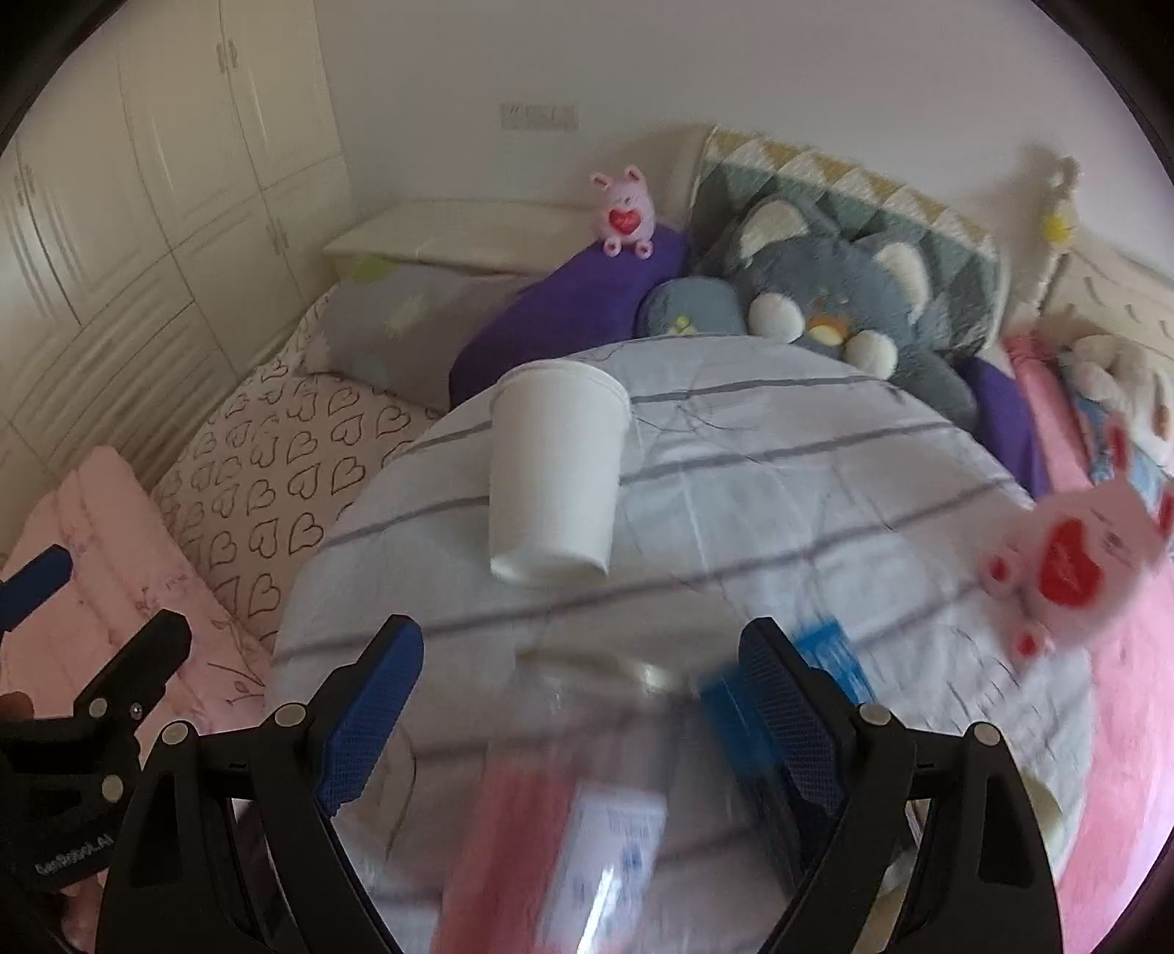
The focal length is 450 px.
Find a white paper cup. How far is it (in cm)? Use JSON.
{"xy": [555, 470], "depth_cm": 19.5}
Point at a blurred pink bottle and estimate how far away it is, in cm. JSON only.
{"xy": [558, 830], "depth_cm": 10.7}
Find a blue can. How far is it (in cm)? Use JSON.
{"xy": [836, 656], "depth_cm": 13.8}
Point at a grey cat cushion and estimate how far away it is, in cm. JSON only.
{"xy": [844, 294], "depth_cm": 60.9}
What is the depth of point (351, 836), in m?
0.147
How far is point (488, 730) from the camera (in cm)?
17.9
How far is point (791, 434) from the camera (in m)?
0.274
